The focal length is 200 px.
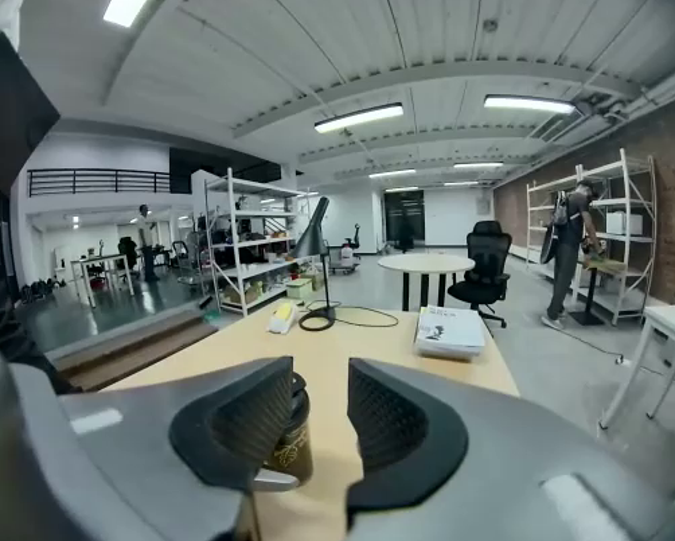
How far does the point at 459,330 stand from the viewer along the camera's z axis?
0.556 metres

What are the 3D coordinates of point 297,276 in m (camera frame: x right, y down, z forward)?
(-0.731, 0.115, 3.688)

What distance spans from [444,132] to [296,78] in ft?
8.992

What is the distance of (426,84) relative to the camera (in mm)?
1581

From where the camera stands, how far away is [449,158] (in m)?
4.317

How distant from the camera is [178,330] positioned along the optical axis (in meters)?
1.814

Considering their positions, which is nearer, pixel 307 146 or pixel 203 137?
pixel 203 137

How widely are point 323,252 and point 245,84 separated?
2345 millimetres

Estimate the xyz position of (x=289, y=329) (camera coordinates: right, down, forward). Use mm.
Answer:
(-187, 234, 774)

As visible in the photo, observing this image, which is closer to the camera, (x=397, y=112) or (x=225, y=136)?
(x=397, y=112)

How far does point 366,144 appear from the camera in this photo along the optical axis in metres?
3.563

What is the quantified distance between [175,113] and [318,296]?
336.7 cm

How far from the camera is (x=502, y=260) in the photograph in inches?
69.12

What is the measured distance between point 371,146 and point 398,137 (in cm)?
53.5

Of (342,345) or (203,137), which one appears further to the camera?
(203,137)

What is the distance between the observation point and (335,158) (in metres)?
3.913

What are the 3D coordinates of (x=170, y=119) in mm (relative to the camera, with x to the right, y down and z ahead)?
(-2045, -1871, 1651)

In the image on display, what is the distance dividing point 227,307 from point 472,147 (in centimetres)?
557.8

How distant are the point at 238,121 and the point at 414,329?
3353 millimetres

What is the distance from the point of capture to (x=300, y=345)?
66.9 centimetres

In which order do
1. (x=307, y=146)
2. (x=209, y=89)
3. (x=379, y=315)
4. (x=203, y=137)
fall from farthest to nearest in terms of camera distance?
1. (x=307, y=146)
2. (x=203, y=137)
3. (x=209, y=89)
4. (x=379, y=315)

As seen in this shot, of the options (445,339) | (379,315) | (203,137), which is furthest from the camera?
(203,137)

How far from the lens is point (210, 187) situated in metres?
2.345
